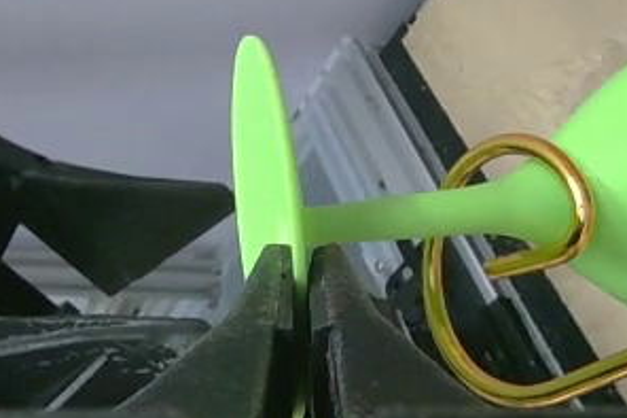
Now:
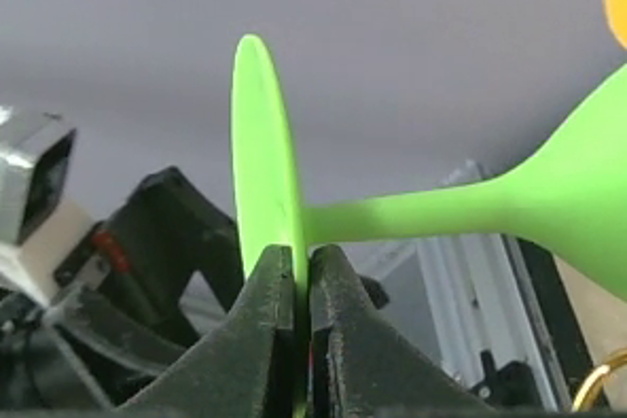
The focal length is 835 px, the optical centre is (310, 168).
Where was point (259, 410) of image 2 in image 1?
on the gripper
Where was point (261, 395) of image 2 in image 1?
on the gripper
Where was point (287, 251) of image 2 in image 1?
on the gripper
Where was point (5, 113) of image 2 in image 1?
out of view
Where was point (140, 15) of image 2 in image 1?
out of view
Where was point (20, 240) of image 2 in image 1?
out of view
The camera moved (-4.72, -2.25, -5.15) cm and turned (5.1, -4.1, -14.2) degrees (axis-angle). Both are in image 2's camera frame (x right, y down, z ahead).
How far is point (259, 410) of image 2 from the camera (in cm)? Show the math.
Match in image 1: it moves with the camera, so can't triangulate
Estimated depth ≈ 7.7 cm
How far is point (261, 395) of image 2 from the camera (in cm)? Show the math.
Match in image 1: it moves with the camera, so can't triangulate
Estimated depth ≈ 8.1 cm
